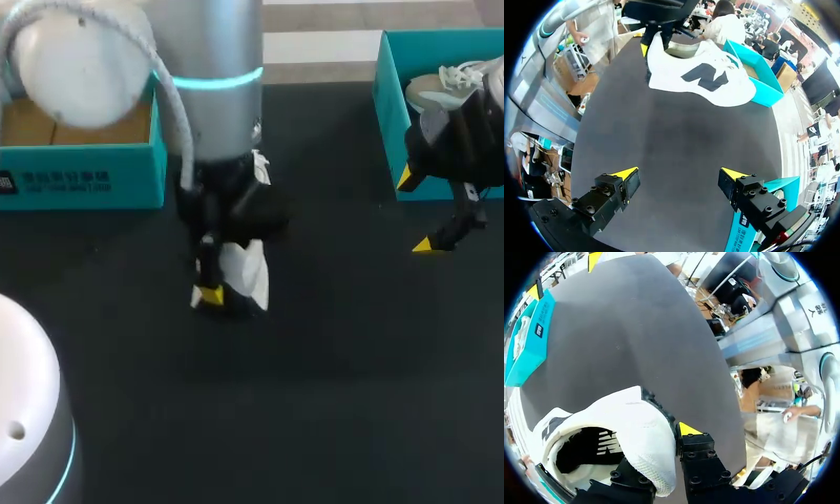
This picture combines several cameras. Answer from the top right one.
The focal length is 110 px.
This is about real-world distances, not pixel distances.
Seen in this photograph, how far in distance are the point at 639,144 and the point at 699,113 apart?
244 millimetres

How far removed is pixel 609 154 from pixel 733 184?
0.373 meters

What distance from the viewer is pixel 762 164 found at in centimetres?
34.6

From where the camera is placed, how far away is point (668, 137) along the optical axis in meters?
0.369

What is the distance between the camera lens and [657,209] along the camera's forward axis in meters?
0.278

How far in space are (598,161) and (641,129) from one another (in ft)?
0.654

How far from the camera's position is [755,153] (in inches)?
14.28

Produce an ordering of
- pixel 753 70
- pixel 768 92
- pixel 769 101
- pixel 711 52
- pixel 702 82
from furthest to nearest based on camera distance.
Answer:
pixel 753 70, pixel 769 101, pixel 768 92, pixel 702 82, pixel 711 52

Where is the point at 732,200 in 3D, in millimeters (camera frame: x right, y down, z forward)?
(49, 63, 68)

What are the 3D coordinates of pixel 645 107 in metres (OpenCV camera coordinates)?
(-0.099, -0.069, 0.404)

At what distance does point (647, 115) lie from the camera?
0.393 metres

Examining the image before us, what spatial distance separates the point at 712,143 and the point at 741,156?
0.136 metres

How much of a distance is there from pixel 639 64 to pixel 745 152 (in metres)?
0.636

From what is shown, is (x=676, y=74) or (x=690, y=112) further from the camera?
(x=690, y=112)

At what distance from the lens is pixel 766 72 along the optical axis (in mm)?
460

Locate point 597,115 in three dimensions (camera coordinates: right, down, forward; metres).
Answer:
(-0.302, -0.042, 0.379)

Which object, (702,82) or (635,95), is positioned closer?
(702,82)

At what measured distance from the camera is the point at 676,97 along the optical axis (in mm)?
428

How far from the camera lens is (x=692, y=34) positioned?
138 millimetres

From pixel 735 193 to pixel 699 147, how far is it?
299 mm

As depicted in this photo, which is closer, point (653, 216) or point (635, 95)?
point (653, 216)

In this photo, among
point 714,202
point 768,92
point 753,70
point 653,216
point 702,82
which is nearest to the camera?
point 702,82

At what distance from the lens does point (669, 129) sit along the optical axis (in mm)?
379
